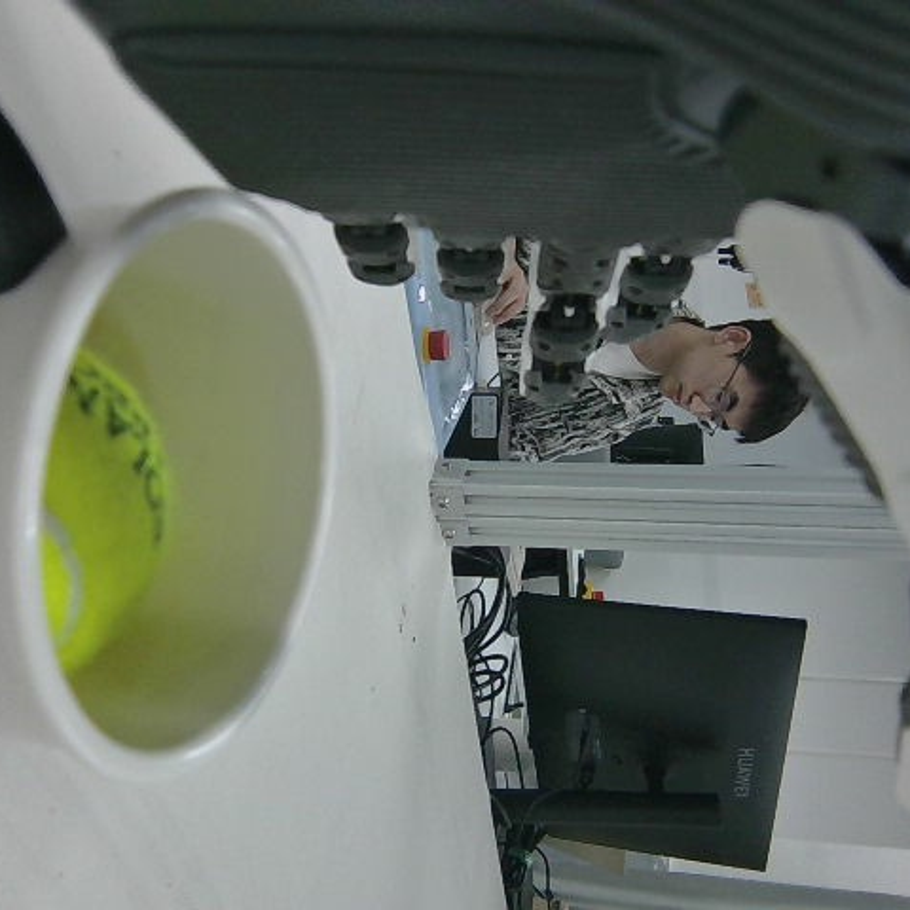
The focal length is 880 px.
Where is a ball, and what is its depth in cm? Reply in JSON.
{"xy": [93, 510], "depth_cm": 18.7}
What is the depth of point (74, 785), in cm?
26.5
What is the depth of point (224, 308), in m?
0.203
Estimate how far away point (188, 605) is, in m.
0.211
